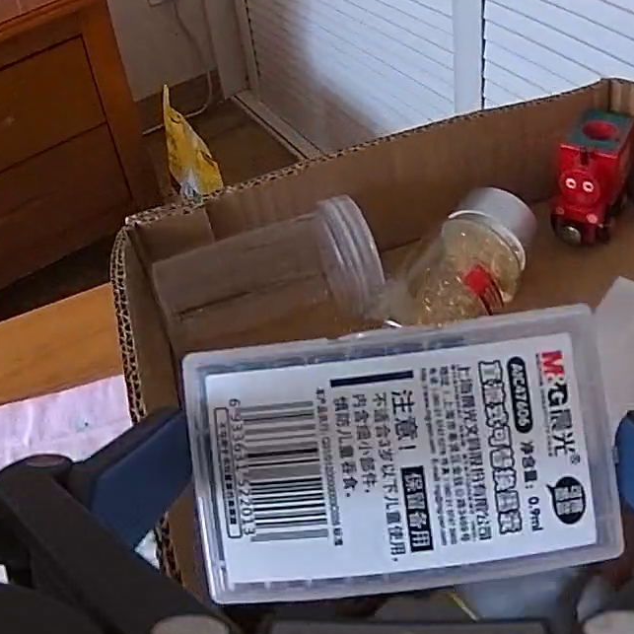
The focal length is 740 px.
With the gripper opened to 12 cm, will the case fit between the fingers? (yes/no) -> Yes
